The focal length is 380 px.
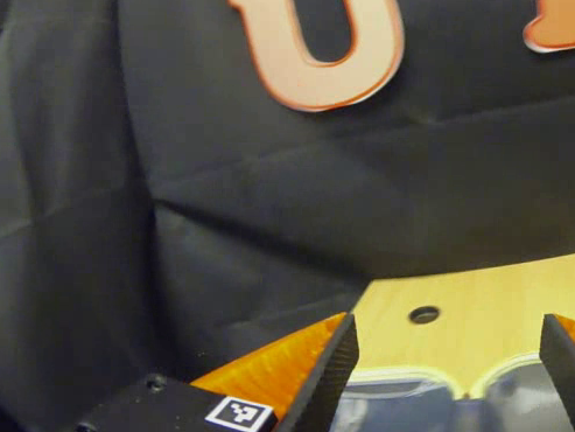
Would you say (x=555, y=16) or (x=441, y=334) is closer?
(x=555, y=16)

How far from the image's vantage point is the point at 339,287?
2.601ft

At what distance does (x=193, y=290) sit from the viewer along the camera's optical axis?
0.851 m

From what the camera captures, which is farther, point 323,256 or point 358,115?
point 323,256

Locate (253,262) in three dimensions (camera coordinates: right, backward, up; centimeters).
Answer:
(-7.9, -82.6, -11.4)

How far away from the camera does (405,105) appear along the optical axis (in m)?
0.518

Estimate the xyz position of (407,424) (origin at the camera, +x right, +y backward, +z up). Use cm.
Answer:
(9.3, -32.7, -25.3)

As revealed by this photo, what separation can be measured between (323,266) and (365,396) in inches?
15.92

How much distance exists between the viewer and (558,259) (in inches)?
21.28

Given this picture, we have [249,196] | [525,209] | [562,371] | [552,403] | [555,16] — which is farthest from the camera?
[249,196]

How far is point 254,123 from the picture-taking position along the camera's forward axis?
654 millimetres

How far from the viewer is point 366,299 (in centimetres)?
71.3

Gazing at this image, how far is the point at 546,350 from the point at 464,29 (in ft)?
1.610

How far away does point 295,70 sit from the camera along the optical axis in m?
0.570

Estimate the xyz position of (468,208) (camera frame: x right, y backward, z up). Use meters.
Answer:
(0.295, -0.564, 0.010)

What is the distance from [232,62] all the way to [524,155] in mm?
530

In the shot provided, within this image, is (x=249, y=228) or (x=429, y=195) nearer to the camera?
(x=429, y=195)

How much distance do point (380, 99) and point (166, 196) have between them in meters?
0.550

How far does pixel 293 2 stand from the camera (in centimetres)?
51.7

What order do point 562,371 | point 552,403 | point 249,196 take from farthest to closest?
point 249,196 > point 552,403 > point 562,371

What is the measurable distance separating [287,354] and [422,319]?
0.521 meters

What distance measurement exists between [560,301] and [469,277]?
19.7 centimetres

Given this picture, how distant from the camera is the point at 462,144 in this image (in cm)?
50.9
